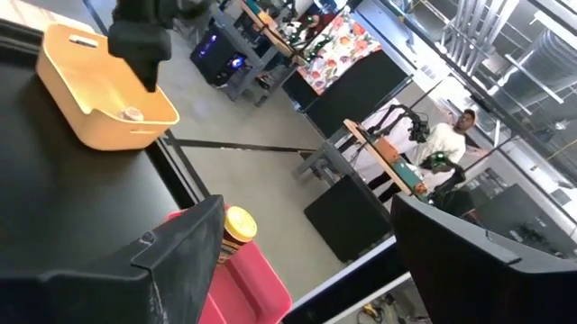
point (99, 252) depth from viewpoint (feet)	1.1
range to point (294, 241) (feet)	7.7
camera-to-point (374, 286) distance (feet)	4.0
